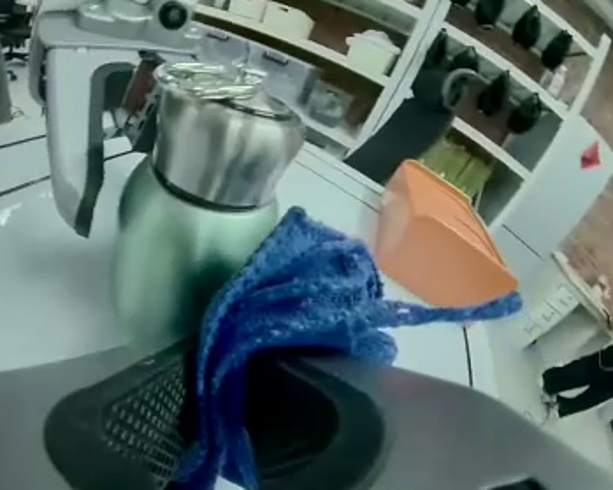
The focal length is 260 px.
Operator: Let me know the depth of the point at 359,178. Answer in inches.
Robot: ~20.5 in.
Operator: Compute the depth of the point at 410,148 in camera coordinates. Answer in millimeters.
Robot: ~798 mm.
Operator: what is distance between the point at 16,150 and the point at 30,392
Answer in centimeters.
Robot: ~23.2 cm.
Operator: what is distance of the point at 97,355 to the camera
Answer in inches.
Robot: ~4.5 in.
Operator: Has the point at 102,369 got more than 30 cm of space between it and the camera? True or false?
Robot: False.
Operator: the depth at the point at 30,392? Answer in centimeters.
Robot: ~8.1 cm.
